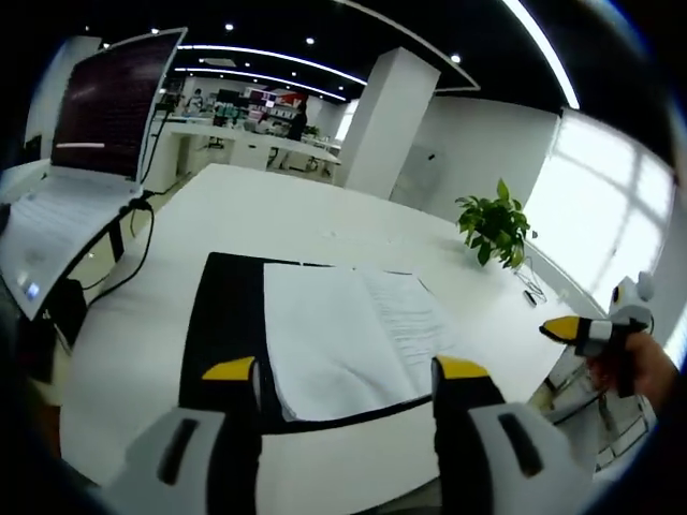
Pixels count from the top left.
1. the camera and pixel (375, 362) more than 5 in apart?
Yes.
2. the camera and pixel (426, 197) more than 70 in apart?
Yes.
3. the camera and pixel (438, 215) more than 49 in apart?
Yes.
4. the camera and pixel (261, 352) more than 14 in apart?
No.
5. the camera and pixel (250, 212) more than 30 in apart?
No.
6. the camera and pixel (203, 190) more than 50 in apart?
No.
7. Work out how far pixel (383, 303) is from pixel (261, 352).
9.7 in.
